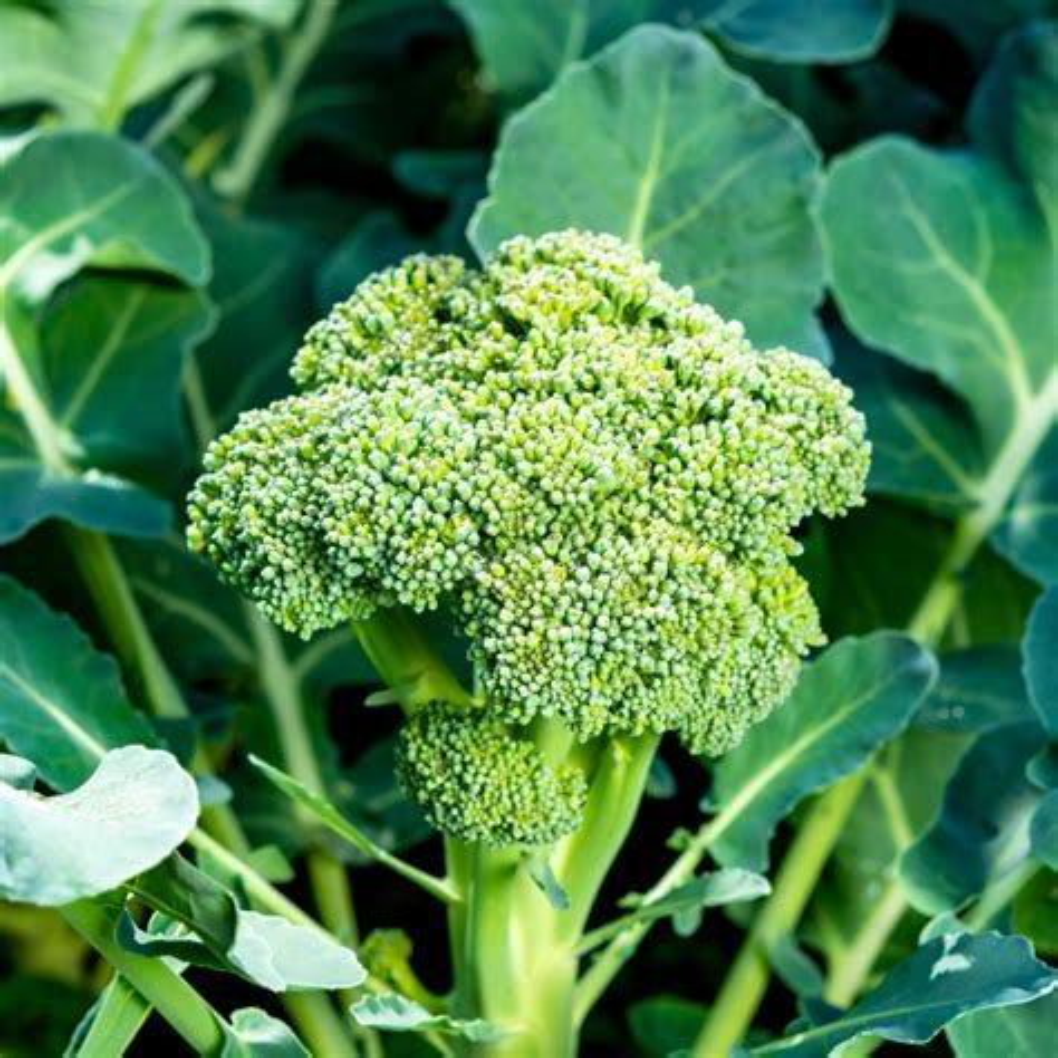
(1) Determine whether the broccoli at <545, 505> is narrower than 20 centimetres. Write 1 for yes and 0 for no.
Solution: 1
(2) ok so the plant stem at <302, 768> and the broccoli at <545, 505>, which one is further away from the camera in this shot
Solution: the plant stem
(3) What's the distance between the plant stem at <302, 768> and the green leaf at <672, 179>? Round it. Say it as you would aloud.
Solution: eighteen centimetres
(4) How far is the green leaf at <672, 179> from me, looking through this camera? Round it. Say it as you would aloud.
Solution: sixty centimetres
